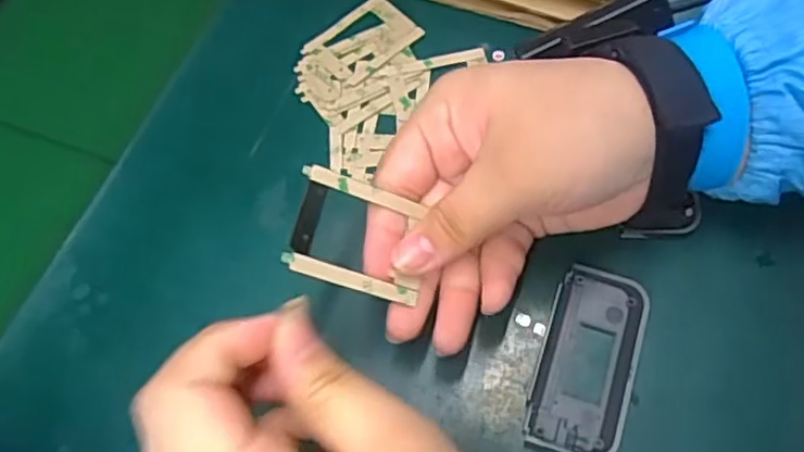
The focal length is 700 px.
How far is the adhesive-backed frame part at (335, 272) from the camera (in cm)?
25.9
